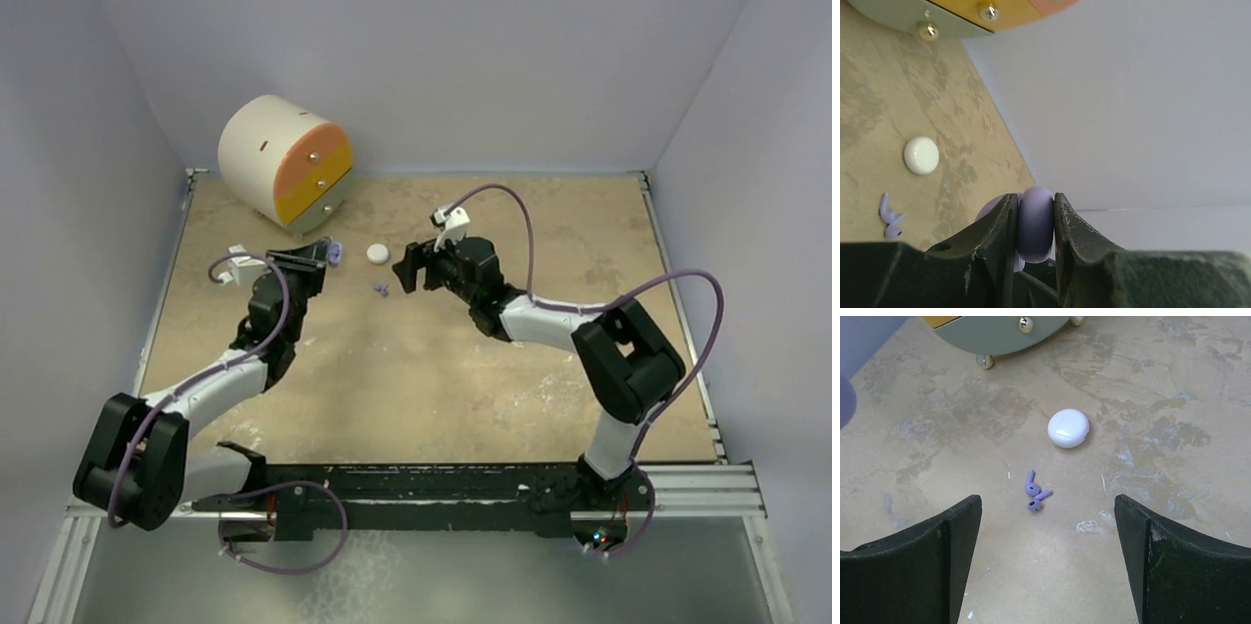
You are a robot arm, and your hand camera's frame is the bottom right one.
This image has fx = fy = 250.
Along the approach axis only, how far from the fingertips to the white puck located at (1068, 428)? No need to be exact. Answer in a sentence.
Ignoring sideways offset, the white puck located at (1068, 428) is ahead of the fingertips along the gripper's pointing direction by 14 centimeters.
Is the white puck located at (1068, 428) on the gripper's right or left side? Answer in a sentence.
In this image, the white puck located at (1068, 428) sits on the gripper's right.
